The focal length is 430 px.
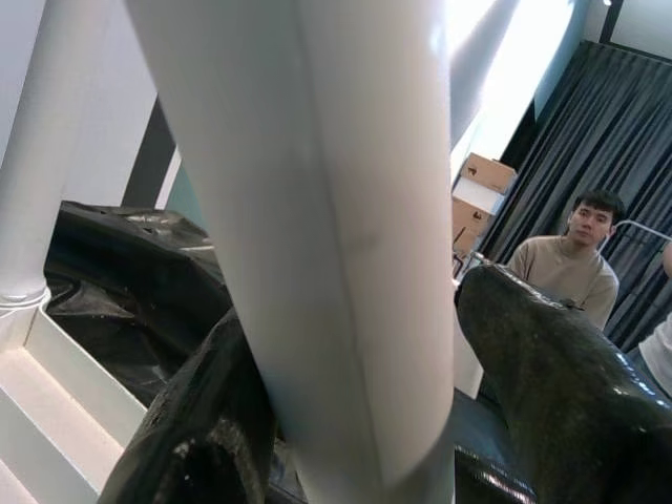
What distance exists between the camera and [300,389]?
64 millimetres

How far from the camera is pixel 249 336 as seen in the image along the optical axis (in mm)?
65

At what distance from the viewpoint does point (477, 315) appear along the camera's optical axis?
0.289 feet

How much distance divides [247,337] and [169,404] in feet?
0.047

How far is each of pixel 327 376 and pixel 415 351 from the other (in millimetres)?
14

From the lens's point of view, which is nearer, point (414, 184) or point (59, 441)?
point (414, 184)

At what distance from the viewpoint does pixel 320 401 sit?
64 mm

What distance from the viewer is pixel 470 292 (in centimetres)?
9.3

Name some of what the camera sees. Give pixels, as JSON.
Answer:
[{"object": "person", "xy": [571, 263]}]

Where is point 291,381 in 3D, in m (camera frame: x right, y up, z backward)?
(-0.008, -0.020, -0.065)

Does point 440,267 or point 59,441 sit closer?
point 440,267

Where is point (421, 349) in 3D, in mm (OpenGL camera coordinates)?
(12, -15, -64)

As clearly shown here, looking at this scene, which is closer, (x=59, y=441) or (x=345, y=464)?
(x=345, y=464)

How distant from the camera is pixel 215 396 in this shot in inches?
2.37

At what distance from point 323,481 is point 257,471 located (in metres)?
0.016

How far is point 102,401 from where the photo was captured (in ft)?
0.986

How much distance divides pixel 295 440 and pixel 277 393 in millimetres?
11

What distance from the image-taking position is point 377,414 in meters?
0.065
